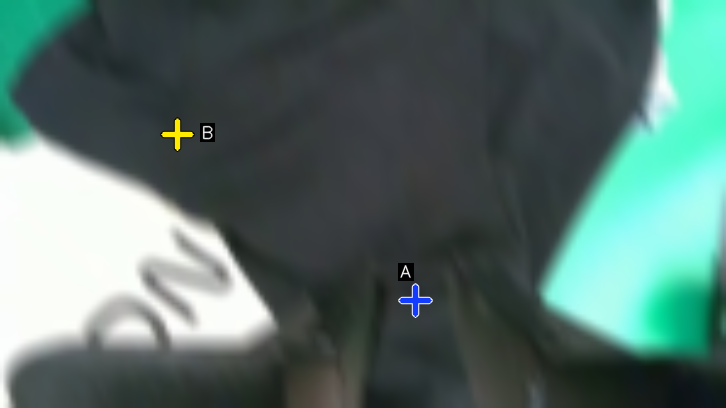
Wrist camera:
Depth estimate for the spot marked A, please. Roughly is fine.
Approx. 7 inches
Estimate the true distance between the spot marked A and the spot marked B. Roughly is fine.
Approx. 5 inches
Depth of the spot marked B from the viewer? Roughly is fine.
Approx. 7 inches
